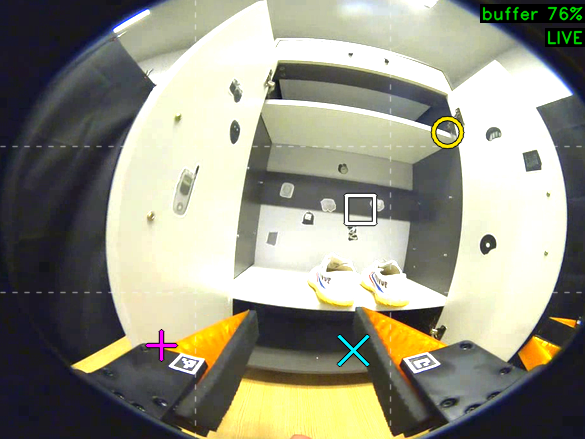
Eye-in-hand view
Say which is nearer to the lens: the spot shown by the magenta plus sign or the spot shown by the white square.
spot shown by the magenta plus sign
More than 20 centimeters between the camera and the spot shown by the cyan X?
Yes.
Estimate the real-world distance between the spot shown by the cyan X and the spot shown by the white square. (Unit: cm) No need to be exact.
49
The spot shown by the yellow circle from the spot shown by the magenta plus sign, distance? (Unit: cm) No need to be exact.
73
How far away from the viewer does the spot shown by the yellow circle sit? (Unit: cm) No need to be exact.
39
